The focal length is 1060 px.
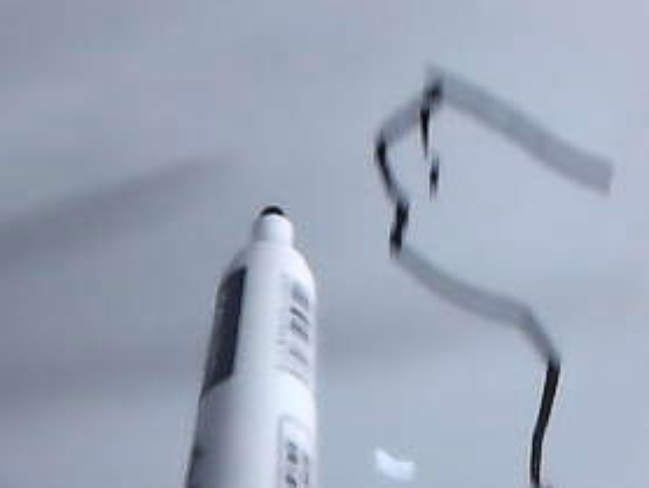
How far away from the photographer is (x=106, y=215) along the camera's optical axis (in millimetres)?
277

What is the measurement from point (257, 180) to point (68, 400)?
134 millimetres

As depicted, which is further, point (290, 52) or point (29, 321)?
point (29, 321)

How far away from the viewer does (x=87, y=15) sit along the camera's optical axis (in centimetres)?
23.8

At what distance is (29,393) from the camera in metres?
0.349

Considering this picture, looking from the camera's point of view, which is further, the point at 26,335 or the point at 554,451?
the point at 26,335

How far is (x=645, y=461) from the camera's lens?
241 millimetres

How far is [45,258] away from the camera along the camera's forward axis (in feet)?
0.982

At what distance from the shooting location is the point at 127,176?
26.4 cm

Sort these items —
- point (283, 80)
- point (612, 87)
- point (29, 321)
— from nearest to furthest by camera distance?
1. point (612, 87)
2. point (283, 80)
3. point (29, 321)

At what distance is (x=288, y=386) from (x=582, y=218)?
97 millimetres

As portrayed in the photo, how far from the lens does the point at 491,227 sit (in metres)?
0.221

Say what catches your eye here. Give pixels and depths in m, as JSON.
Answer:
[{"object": "digit", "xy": [465, 293], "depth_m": 0.235}, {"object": "pen", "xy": [253, 456], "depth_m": 0.119}]

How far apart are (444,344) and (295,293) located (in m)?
0.099

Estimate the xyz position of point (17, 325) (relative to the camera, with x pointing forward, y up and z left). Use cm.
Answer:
(32.8, -2.5, 9.4)

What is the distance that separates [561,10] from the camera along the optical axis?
186mm

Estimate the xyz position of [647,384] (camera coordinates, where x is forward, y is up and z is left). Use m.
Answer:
(0.228, -0.030, -0.069)

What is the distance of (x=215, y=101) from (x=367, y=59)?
42 millimetres
